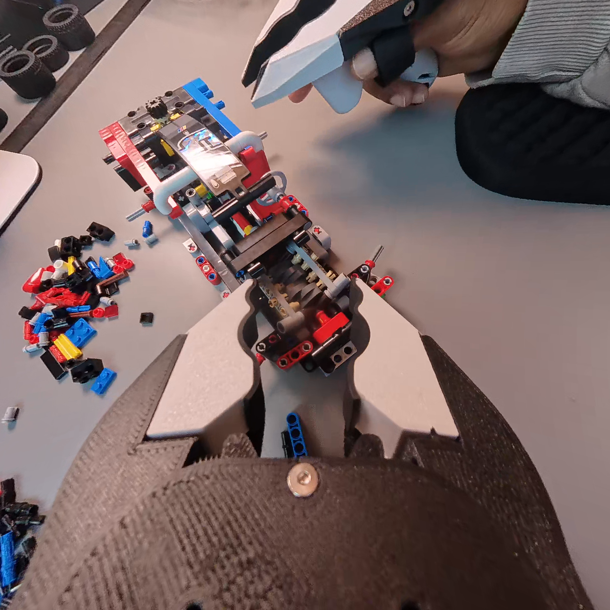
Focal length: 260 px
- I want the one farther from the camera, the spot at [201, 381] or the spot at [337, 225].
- the spot at [337, 225]
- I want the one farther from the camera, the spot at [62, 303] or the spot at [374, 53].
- the spot at [62, 303]
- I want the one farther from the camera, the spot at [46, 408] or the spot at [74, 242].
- the spot at [74, 242]
